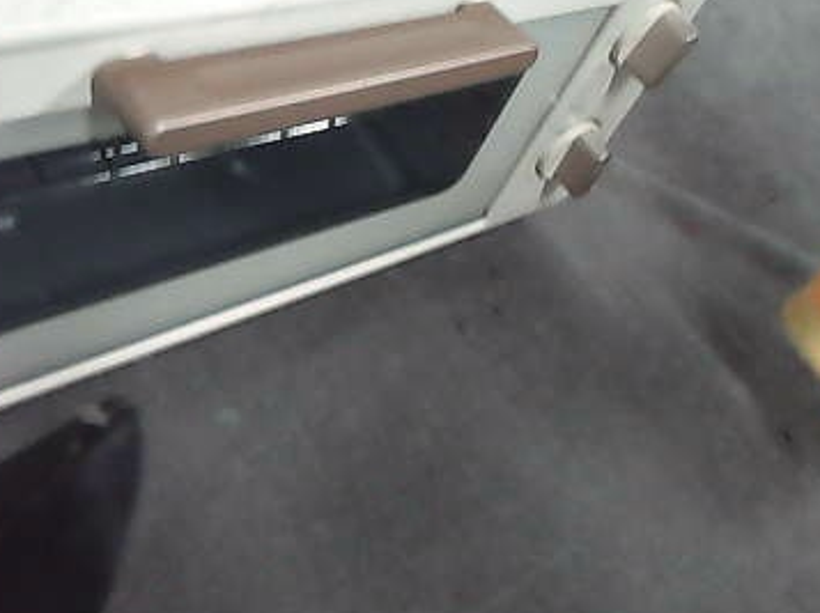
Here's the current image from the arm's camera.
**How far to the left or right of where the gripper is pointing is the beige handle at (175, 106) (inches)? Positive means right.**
-3.1

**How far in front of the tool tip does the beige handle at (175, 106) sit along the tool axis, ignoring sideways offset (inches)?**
5.4

